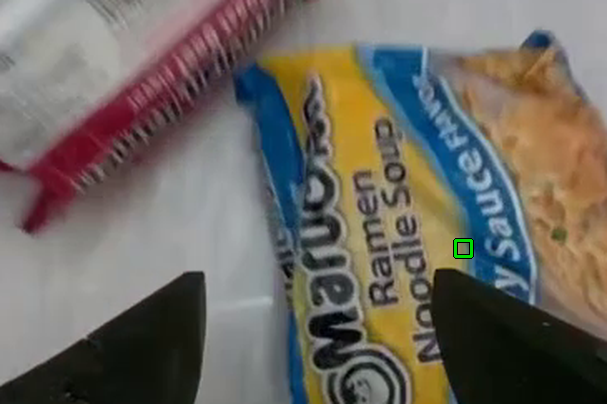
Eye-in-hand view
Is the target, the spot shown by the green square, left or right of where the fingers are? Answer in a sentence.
Relative to the gripper, the spot shown by the green square is on the right.
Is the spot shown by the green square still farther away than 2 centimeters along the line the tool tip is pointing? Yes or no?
Yes.
